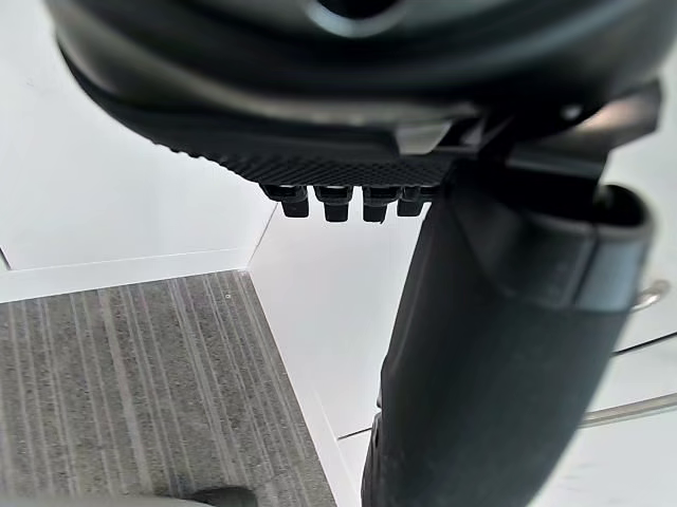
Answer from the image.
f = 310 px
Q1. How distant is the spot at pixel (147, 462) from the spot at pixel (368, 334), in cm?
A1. ~42.4 centimeters

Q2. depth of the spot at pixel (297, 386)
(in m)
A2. ~0.672 meters

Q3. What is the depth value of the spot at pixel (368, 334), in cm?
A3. ~46.4 centimeters

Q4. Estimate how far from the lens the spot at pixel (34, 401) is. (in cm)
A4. ~48.3 centimeters

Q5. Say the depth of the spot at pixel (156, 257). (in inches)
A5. ~23.7 inches

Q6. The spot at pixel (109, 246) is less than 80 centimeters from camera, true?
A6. Yes

